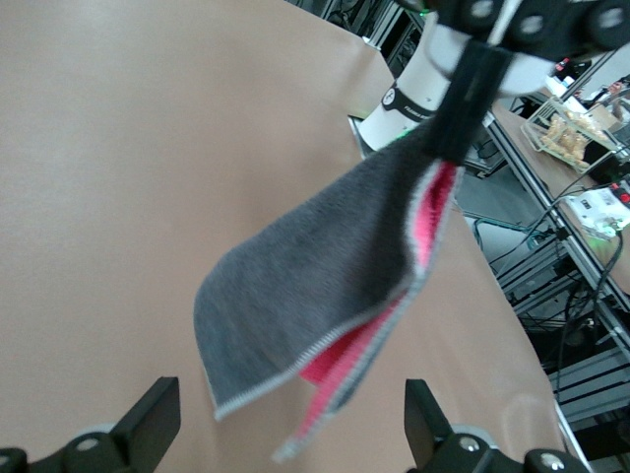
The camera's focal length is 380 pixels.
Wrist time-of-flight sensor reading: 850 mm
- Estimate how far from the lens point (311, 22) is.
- Around 129.2 cm.
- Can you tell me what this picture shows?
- A robot arm holds up a grey and pink cloth over a light brown table, with black gripper fingers at the bottom edge and metal frames and cables in the background.
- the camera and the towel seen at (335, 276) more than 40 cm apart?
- No.
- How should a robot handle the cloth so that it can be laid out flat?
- Grip it by two corners, pull gently until it is spread open, and lower it slowly onto the table.
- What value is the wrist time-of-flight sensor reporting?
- The wrist time-of-flight sensor is reporting 850 mm.
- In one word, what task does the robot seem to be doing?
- Folding
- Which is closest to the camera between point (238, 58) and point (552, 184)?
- Point (238, 58).
